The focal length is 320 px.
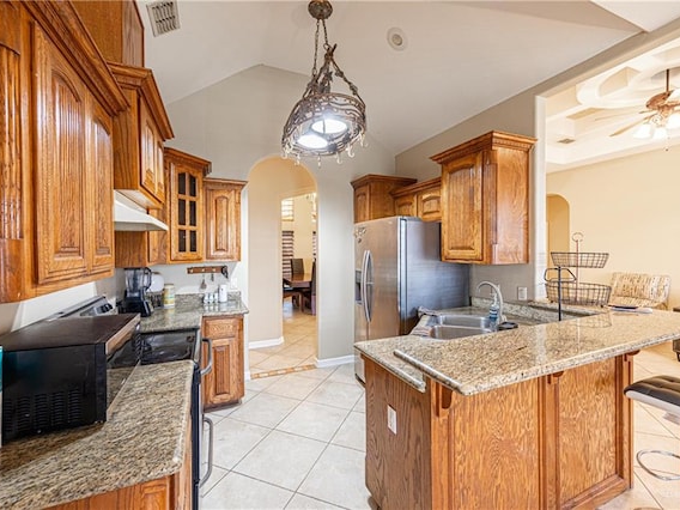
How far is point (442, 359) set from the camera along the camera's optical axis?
46.9 inches

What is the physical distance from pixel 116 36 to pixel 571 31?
2.93 metres

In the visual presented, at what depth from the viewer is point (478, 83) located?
2961 millimetres

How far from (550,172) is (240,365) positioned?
6.99m

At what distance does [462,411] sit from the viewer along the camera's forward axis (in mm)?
1389

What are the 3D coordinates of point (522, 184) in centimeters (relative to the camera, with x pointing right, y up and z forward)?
(156, 60, 267)

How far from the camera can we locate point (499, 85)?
113 inches

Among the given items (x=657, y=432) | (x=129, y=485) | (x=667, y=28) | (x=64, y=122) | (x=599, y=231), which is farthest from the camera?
(x=599, y=231)

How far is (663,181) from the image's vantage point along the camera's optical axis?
16.5 feet

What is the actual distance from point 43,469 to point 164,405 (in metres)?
0.39

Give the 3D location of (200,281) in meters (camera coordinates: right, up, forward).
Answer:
(-1.57, -0.31, 3.62)

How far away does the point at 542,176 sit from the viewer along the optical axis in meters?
2.70

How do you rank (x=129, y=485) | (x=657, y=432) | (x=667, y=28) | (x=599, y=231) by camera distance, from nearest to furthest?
(x=129, y=485) < (x=667, y=28) < (x=657, y=432) < (x=599, y=231)

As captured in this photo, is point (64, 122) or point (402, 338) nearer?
point (64, 122)

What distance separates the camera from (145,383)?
1438 mm

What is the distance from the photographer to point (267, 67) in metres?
3.81

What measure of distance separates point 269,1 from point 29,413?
3.18 meters

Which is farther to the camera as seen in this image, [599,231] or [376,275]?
[599,231]

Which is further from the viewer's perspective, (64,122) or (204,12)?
(204,12)

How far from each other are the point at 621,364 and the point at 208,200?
3.64 meters

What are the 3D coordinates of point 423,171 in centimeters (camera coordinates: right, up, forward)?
(107, 106, 403)

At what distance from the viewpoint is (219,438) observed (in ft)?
8.49

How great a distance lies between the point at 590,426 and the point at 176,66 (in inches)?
160
